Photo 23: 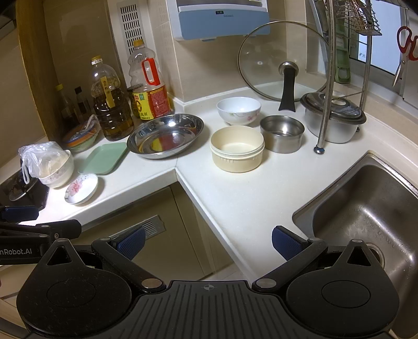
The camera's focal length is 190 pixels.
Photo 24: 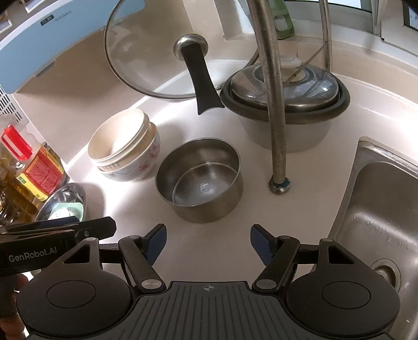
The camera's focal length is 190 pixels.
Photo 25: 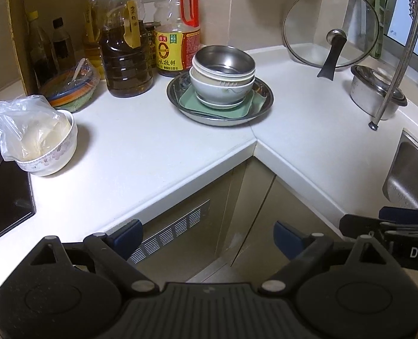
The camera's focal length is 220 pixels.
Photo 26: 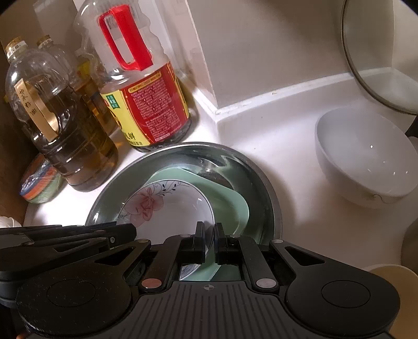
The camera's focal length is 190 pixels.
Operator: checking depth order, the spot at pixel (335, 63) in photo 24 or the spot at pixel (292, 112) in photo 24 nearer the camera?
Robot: spot at pixel (292, 112) in photo 24
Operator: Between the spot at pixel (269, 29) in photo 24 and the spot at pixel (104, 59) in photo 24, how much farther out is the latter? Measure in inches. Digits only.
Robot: 8.6
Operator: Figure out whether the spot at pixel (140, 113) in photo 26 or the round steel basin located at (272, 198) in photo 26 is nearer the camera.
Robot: round steel basin located at (272, 198) in photo 26
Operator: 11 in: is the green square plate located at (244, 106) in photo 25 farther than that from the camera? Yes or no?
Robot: Yes.
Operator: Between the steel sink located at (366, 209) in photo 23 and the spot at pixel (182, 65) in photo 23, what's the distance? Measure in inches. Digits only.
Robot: 28.3
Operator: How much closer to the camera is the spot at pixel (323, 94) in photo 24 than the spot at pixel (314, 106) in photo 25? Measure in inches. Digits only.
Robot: 11.2
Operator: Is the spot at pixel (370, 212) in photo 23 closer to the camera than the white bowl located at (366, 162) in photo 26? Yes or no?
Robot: No.
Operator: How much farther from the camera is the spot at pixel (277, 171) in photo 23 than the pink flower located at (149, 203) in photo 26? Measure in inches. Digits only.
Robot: 8.4
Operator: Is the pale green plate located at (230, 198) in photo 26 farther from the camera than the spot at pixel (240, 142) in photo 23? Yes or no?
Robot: No.
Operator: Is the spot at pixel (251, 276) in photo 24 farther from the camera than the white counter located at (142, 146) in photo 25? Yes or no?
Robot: No.
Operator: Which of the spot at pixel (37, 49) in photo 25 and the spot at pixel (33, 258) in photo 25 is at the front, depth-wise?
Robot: spot at pixel (33, 258) in photo 25
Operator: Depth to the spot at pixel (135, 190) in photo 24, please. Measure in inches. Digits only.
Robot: 12.6
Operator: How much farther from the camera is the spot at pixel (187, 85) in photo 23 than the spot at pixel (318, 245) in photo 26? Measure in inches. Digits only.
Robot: 15.8
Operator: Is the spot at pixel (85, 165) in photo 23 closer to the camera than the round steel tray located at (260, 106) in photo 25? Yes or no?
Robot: No.
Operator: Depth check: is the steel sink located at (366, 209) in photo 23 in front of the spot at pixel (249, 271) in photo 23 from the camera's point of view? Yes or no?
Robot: No.
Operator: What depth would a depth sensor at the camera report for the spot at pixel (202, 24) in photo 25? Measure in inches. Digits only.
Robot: 20.0
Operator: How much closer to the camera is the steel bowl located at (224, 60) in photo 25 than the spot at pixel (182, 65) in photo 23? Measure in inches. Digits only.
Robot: 4.2
